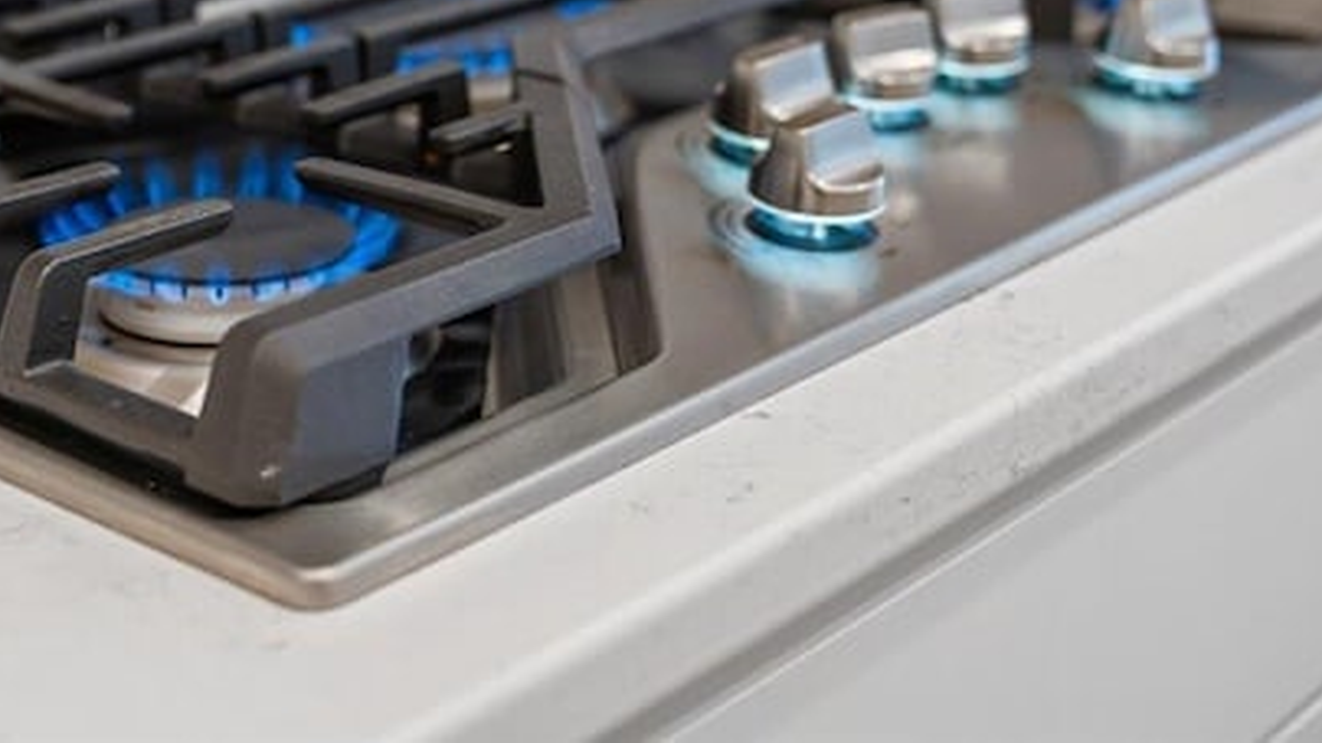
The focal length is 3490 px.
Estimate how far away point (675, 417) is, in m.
1.086
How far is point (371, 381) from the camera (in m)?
1.043
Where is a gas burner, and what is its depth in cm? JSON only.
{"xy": [436, 152], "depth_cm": 122.7}
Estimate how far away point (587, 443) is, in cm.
106.5
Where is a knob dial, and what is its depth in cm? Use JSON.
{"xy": [819, 181], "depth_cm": 120.8}
